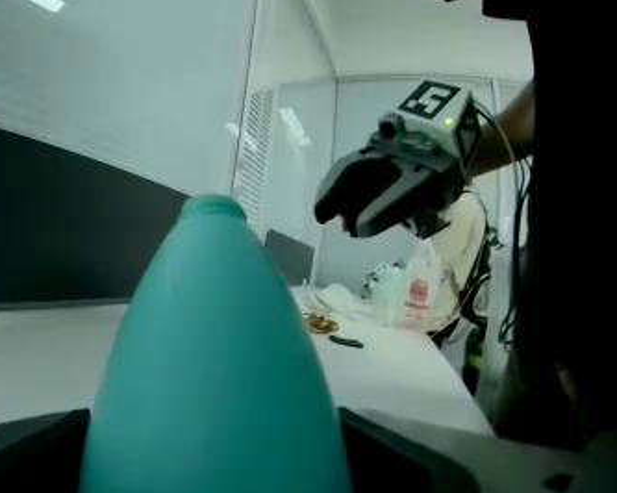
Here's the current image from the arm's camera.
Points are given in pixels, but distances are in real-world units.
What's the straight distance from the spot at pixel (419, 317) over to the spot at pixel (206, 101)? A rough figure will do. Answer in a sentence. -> The direct distance between the spot at pixel (419, 317) and the spot at pixel (206, 101) works out to 82 centimeters.
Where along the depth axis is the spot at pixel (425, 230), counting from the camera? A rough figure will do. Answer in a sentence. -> The estimated depth of the spot at pixel (425, 230) from the camera is 34 centimeters.
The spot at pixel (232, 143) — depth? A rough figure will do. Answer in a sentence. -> Looking through the camera, the spot at pixel (232, 143) is about 82 centimeters away.
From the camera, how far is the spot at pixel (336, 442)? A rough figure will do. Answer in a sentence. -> The distance between the lens and the spot at pixel (336, 442) is 6 centimeters.
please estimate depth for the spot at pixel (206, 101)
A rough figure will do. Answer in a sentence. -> Measured from the camera, the spot at pixel (206, 101) is 68 centimeters away.
